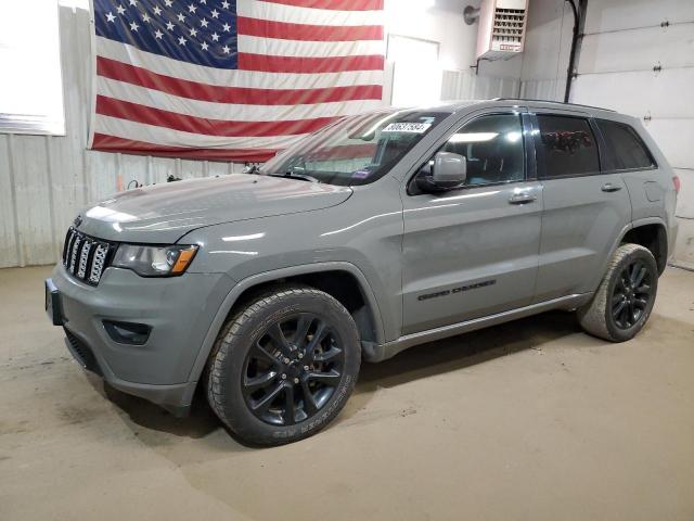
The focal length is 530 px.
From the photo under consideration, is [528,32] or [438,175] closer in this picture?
[438,175]

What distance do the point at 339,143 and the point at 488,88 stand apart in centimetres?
610

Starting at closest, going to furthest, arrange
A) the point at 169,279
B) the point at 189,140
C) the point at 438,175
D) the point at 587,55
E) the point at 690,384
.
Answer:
the point at 169,279
the point at 438,175
the point at 690,384
the point at 189,140
the point at 587,55

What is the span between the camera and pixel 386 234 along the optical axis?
8.48 feet

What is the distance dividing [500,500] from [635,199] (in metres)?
2.47

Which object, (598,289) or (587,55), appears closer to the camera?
(598,289)

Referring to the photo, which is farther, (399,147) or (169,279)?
(399,147)

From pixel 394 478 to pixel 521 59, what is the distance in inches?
327

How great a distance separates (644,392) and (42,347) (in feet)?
12.4

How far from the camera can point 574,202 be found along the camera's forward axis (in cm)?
332

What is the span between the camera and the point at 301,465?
237cm

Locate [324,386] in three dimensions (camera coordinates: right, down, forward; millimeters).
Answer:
(-109, 618, 2613)

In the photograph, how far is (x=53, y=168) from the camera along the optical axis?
5.41m

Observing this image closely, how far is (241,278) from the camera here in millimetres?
2215

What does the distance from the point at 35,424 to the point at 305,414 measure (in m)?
1.32

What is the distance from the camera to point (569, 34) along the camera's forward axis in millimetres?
8133

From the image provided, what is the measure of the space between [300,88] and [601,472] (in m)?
5.39

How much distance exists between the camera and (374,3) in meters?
6.68

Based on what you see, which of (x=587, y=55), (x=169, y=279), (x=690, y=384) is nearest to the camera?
(x=169, y=279)

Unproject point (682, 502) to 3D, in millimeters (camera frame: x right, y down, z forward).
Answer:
(1393, 1001, 2217)

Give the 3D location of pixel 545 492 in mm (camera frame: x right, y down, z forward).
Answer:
(833, 969, 2236)

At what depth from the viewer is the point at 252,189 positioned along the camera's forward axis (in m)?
2.66

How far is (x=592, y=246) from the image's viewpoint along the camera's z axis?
137 inches
